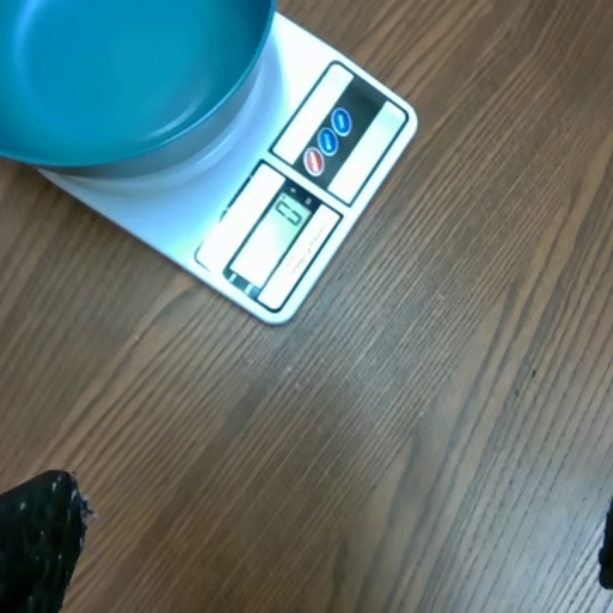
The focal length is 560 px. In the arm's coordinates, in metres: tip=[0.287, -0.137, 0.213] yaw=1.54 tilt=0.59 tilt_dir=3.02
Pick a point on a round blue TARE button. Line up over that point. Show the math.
Round blue TARE button: pixel (326, 138)
Spot straight below the gripper: (326, 419)
Offset right in the picture ≈ -0.003 m
Offset up in the picture ≈ 0.158 m
Picture right, in the arm's axes = (cos(yaw), sin(yaw)) = (cos(1.54), sin(1.54)) = (0.031, 1.000)
Picture up, in the arm's axes = (-sin(yaw), cos(yaw)) = (-1.000, 0.031)
Move = offset right * picture right + offset up * picture up = -0.003 * (0.031, 1.000) + 0.158 * (-1.000, 0.031) = (-0.158, 0.002) m
Target = tip + move = (0.287, -0.137) + (-0.158, 0.002) = (0.129, -0.135) m
Distance to move = sqrt((-0.158)^2 + 0.002^2) = 0.158 m
Lined up to begin with (within 0.02 m)? 0.158 >= 0.02, so no
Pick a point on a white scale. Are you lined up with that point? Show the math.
White scale: pixel (251, 210)
Spot straight below the gripper: (326, 419)
Offset right in the picture ≈ -0.043 m
Offset up in the picture ≈ 0.114 m
Picture right, in the arm's axes = (cos(yaw), sin(yaw)) = (cos(1.54), sin(1.54)) = (0.031, 1.000)
Picture up, in the arm's axes = (-sin(yaw), cos(yaw)) = (-1.000, 0.031)
Move = offset right * picture right + offset up * picture up = -0.043 * (0.031, 1.000) + 0.114 * (-1.000, 0.031) = (-0.115, -0.039) m
Target = tip + move = (0.287, -0.137) + (-0.115, -0.039) = (0.172, -0.176) m
Distance to move = sqrt((-0.115)^2 + (-0.039)^2) = 0.121 m
Lined up (within 0.02 m)? 0.121 >= 0.02, so no
